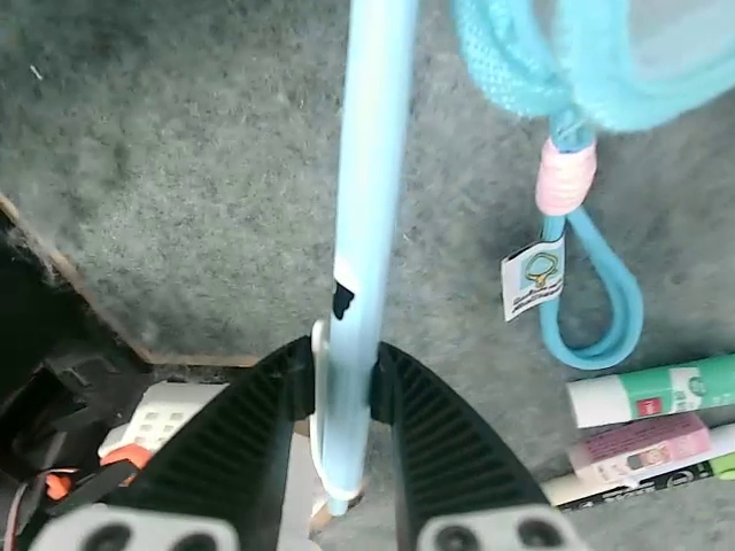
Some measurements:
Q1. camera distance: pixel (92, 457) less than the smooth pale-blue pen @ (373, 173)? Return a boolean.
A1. false

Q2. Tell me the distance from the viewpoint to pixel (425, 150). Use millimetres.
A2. I'd estimate 183 millimetres.

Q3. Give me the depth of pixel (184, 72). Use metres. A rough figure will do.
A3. Roughly 0.17 metres.

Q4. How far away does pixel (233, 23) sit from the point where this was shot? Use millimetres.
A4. 166 millimetres, roughly.

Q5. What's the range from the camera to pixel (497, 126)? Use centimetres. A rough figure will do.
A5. Somewhere near 18 centimetres.

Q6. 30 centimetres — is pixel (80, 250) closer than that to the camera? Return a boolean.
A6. true

